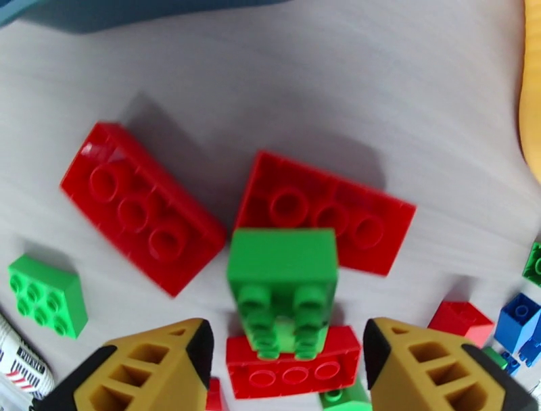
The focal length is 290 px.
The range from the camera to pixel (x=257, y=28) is 9.8 cm.
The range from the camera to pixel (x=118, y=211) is 9.1 cm.
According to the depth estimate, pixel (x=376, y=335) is 8.0 cm from the camera.
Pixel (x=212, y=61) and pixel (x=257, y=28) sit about 2.3 cm from each other.
